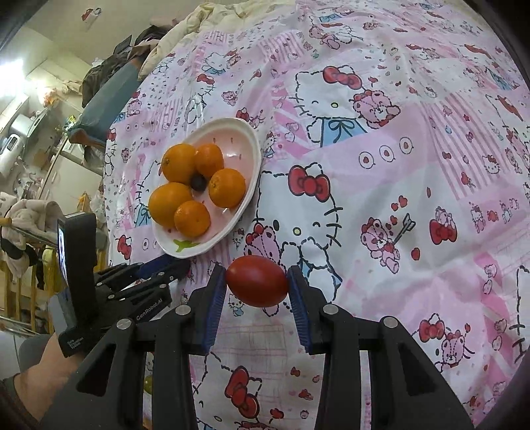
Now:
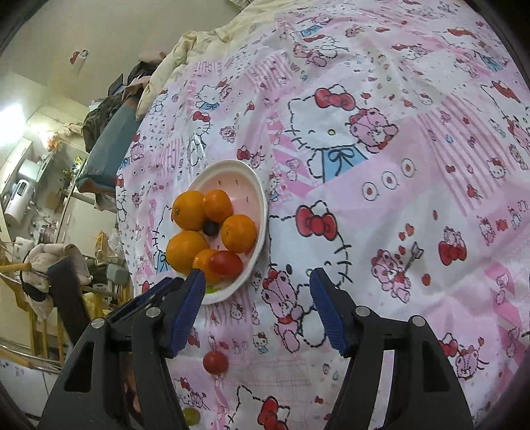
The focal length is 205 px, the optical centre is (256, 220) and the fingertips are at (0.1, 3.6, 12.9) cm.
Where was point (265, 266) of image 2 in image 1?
[251, 221]
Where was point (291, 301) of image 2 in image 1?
[274, 259]
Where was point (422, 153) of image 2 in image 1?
[421, 134]
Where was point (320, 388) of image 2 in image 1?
[297, 359]
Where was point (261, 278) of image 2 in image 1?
[244, 234]
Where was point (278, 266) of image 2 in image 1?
[265, 221]
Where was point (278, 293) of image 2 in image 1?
[262, 250]
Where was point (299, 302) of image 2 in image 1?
[283, 261]
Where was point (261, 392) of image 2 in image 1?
[231, 361]
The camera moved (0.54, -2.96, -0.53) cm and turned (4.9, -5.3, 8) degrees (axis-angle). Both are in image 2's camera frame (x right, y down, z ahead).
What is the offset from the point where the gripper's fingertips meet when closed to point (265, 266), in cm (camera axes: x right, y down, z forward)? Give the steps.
In image 1: (251, 221)
Lens distortion: small
With the camera's turn undone = (251, 221) rotated by (-4.9, 5.3, -8) degrees = (271, 238)
Parallax in y = 238 - 266 = -28 px
Pixels from centre = 238 - 220 = 18 px
Depth = (focal length * move down - pixels from centre * move ahead) / parallax = (205 * (-2.96) - 18 * (-0.53)) / (-28) = (-606.8 - (-9.54)) / (-28) = -597.26 / (-28) = 21.3 cm
Right of the camera = (x - centre x) * depth / focal length = (265 - 256) * 21.3 / 205 = 0.9 cm
Down from the camera = (y - centre y) * depth / focal length = (266 - 220) * 21.3 / 205 = 4.8 cm
Offset = (right, down, depth) - fingertips = (0.9, 4.8, 21.3) - (0.1, 3.6, 12.9) = (0.8, 1.2, 8.4) cm
Would closing now pinch that exact spot? no
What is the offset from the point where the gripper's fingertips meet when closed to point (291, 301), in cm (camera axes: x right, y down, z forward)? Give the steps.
In image 1: (274, 259)
Lens distortion: too large to triangulate
Depth by eye: about 18.0 cm
Right of the camera: about 3.3 cm
Down from the camera: about 7.6 cm
Offset = (right, down, depth) - fingertips = (3.3, 7.6, 18.0) - (0.1, 3.6, 12.9) = (3.2, 4.0, 5.1) cm
Would closing now pinch that exact spot? no
